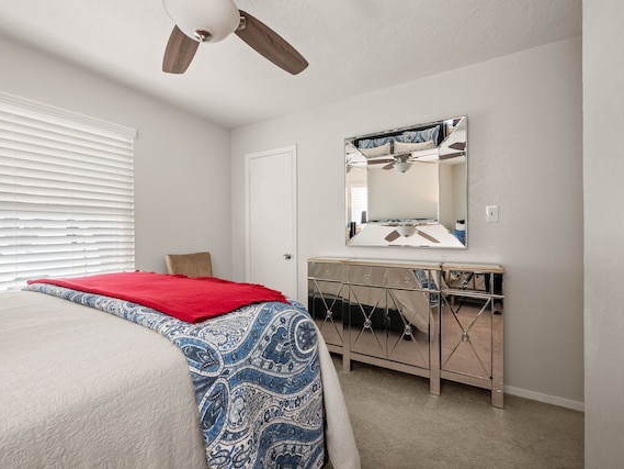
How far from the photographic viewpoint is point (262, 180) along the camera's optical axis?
3551 mm

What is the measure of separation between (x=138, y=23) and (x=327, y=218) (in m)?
2.12

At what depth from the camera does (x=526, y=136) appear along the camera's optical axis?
2.18m

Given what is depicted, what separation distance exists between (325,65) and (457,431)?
2.74 metres

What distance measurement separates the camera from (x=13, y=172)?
82.3 inches

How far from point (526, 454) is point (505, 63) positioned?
2.60 meters

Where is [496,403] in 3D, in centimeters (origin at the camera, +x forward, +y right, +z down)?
(205, 128, 118)

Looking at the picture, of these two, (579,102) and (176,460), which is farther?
(579,102)

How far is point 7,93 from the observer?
2.04 m

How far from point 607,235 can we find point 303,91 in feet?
8.63

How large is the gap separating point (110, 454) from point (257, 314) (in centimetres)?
60

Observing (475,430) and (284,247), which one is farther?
(284,247)

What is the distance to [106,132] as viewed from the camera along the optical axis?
8.52 ft

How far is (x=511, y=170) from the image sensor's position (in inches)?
88.1

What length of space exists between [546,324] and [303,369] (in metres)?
1.97

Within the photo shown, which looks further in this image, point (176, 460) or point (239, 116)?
point (239, 116)

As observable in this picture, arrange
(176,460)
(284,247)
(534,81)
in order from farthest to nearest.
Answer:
1. (284,247)
2. (534,81)
3. (176,460)

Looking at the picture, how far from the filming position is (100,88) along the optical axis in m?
2.53

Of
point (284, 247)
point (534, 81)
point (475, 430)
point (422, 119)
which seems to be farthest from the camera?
point (284, 247)

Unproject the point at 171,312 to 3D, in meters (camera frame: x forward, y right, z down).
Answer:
(1.13, -0.54, 0.30)

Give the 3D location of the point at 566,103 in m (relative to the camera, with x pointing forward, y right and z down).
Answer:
(2.05, 1.77, -0.91)

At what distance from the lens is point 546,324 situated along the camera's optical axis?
2.13m

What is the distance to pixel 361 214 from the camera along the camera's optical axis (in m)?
2.87
